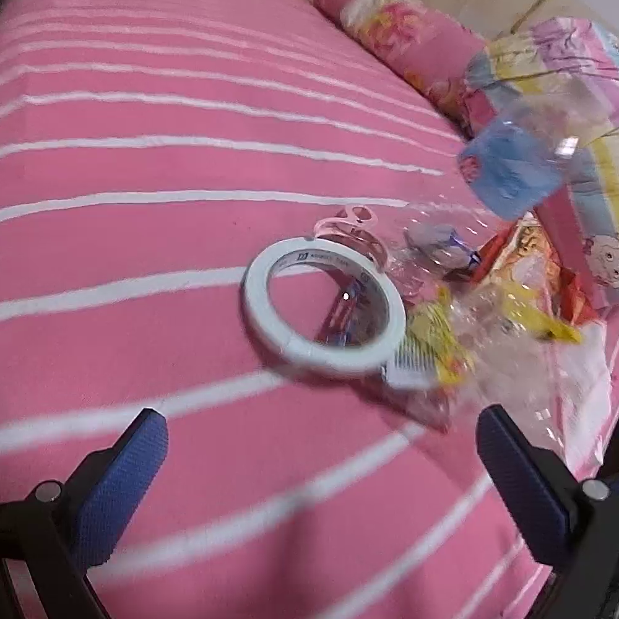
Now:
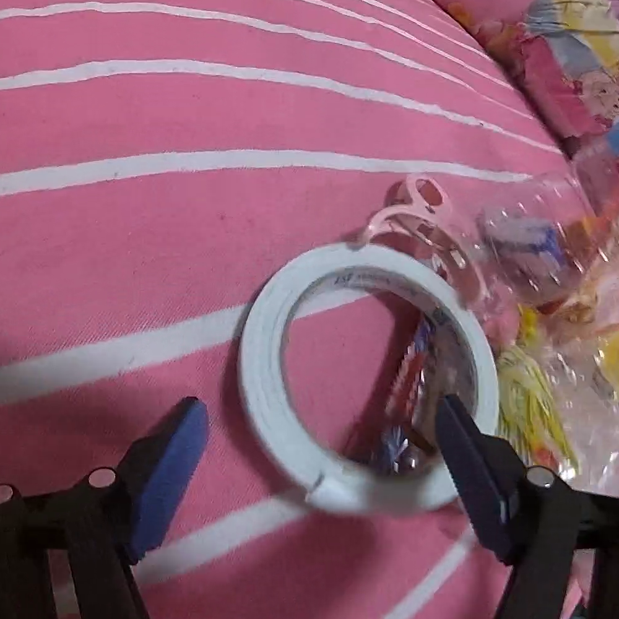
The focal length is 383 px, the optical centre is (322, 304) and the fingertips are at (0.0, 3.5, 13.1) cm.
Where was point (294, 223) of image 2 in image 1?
[274, 228]
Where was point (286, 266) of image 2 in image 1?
[269, 247]
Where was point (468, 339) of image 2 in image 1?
[383, 289]
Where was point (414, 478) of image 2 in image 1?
[347, 353]
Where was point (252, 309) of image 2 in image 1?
[250, 267]
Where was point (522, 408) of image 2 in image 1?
[438, 339]
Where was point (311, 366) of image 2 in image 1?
[287, 302]
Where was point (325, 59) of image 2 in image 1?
[293, 133]
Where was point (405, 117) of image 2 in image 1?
[352, 169]
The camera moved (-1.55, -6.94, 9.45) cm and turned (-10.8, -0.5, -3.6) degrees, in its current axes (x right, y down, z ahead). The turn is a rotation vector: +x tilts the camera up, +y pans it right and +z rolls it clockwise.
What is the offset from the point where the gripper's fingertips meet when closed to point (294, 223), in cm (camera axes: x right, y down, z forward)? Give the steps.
Match in image 1: (274, 228)
Lens distortion: small
With the camera's turn undone = (274, 228) rotated by (10.8, 0.5, 3.6) degrees = (282, 146)
Disparity in y = 146 - 223 = -77 px
Pixels from centre = 146 - 304 = -158 px
Depth = (focal length × move down - pixels from centre × move ahead) / disparity = (383 × (-6.94) - (-158) × 9.45) / (-77) = (-2658.02 - (-1493.1)) / (-77) = -1164.92 / (-77) = 15.1 cm
Right of the camera = (x - centre x) × depth / focal length = (294 - 322) × 15.1 / 383 = -1.1 cm
Down from the camera = (y - centre y) × depth / focal length = (223 - 304) × 15.1 / 383 = -3.2 cm
From the fingertips = (right, down, depth) - fingertips = (-1.1, -3.2, 15.1) - (0.0, 3.5, 13.1) = (-1.1, -6.7, 2.0) cm
Is that point where the fingertips would close? no
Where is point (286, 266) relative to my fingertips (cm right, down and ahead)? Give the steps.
Match in image 1: (269, 247)
Lens distortion: small
With the camera's turn undone = (269, 247) rotated by (10.8, 0.5, 3.6) degrees = (276, 167)
Disparity in y = 167 - 266 = -99 px
Pixels from centre = 167 - 304 = -137 px
Depth = (focal length × move down - pixels from centre × move ahead) / disparity = (383 × (-6.94) - (-137) × 9.45) / (-99) = (-2658.02 - (-1294.65)) / (-99) = -1363.37 / (-99) = 13.8 cm
Right of the camera = (x - centre x) × depth / focal length = (286 - 322) × 13.8 / 383 = -1.3 cm
Down from the camera = (y - centre y) × depth / focal length = (266 - 304) × 13.8 / 383 = -1.4 cm
From the fingertips = (right, down, depth) - fingertips = (-1.3, -1.4, 13.8) - (0.0, 3.5, 13.1) = (-1.3, -4.9, 0.7) cm
Is that point where the fingertips would close? no
